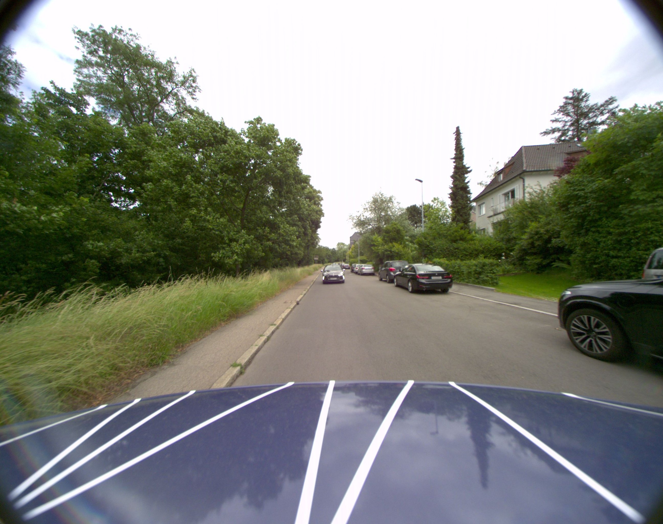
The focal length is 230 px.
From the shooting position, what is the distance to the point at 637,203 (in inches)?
314

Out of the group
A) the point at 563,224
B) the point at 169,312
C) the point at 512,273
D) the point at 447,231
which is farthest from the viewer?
the point at 447,231

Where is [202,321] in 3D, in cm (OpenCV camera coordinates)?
(-277, 121, 495)

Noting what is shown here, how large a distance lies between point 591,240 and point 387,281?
10058mm

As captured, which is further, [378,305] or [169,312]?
[378,305]

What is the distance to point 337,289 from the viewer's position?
49.5ft

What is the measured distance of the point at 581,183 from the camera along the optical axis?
9.03 meters

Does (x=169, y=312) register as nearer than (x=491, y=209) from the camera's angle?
Yes

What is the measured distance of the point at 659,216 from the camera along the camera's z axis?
23.4ft

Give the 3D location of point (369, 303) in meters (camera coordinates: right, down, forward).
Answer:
(1.49, 1.56, 9.44)

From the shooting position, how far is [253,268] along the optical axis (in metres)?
32.8

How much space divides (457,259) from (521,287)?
5.74 meters

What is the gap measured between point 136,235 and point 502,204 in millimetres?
31475

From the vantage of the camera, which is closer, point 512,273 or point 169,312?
point 169,312

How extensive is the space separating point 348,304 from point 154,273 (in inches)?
492

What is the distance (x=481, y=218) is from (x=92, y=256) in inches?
1391

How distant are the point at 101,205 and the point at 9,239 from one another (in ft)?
20.9

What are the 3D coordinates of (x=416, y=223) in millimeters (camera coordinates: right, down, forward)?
(22861, -11187, 63342)

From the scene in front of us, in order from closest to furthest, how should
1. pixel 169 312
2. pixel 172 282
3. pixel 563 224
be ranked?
pixel 169 312, pixel 563 224, pixel 172 282

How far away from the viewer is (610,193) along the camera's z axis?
8.77 m

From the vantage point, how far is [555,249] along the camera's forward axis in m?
12.9

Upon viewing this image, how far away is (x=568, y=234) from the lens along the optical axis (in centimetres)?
1003

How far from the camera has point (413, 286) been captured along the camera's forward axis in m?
11.3
